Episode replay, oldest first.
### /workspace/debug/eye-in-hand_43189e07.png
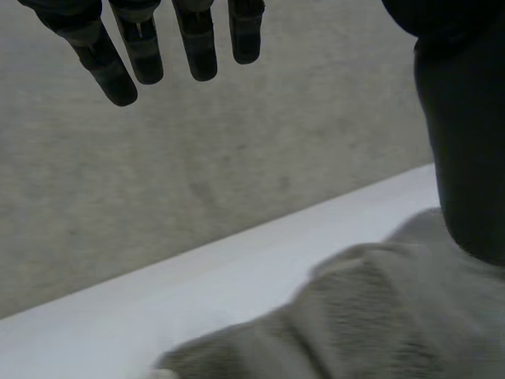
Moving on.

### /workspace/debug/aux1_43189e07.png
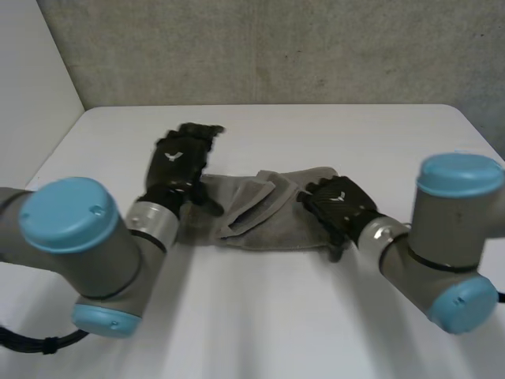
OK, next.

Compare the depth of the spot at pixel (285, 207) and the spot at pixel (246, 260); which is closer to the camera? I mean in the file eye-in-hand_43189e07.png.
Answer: spot at pixel (246, 260)
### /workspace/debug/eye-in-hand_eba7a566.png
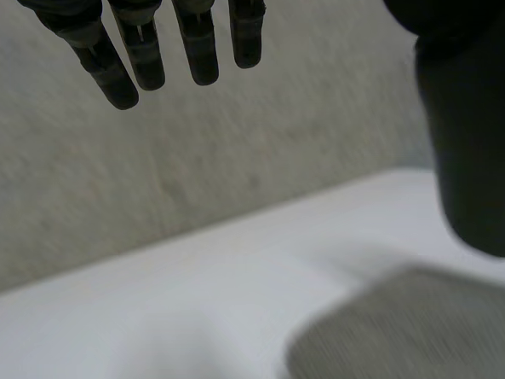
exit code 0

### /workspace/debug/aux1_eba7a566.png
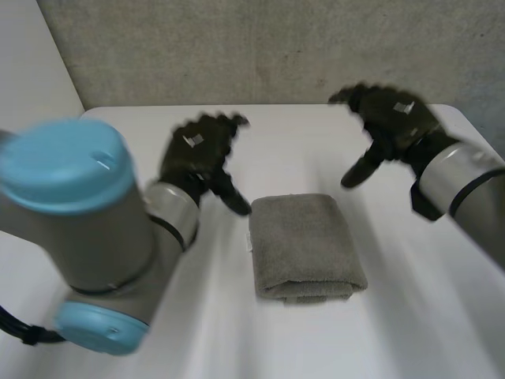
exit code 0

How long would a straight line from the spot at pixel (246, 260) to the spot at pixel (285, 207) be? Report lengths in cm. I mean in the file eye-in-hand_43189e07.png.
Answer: 24.6
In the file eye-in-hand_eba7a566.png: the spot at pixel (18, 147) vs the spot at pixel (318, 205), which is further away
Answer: spot at pixel (318, 205)
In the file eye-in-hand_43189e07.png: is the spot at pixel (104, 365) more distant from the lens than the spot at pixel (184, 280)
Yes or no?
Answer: no
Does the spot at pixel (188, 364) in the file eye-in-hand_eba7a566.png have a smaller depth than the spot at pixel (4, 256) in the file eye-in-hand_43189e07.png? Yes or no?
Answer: yes
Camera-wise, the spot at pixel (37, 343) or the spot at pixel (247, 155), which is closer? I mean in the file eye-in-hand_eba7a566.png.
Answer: spot at pixel (37, 343)
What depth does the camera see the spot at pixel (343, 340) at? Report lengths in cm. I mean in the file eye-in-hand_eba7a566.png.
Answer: 31.9
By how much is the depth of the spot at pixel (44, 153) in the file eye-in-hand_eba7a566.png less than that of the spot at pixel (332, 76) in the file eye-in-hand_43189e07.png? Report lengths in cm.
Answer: 17.9
